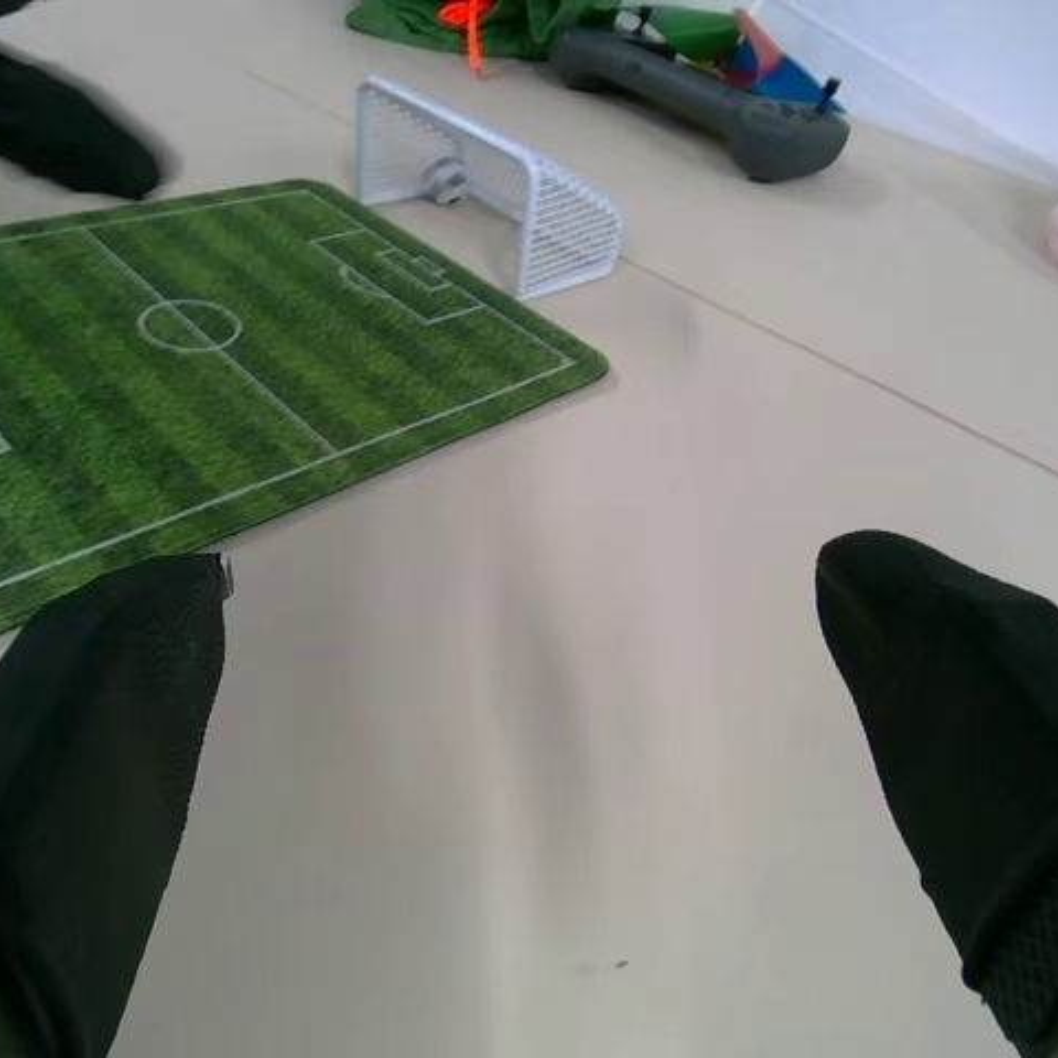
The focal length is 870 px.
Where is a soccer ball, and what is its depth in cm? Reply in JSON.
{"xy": [444, 181], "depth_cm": 40.9}
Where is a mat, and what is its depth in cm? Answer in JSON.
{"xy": [133, 375], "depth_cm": 26.5}
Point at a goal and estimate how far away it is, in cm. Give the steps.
Pixel: (501, 203)
Edges: (356, 132), (611, 271)
Apparent span = √((611 − 356)² + (271 − 132)²) = 290 px
True span ≈ 12.5 cm
Depth = focal length × true span / apparent span = 870 × 12.5 / 290 = 37.5 cm
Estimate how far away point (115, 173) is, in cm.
26.8
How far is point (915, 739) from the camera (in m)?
0.082
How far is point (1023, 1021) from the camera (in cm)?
6.8
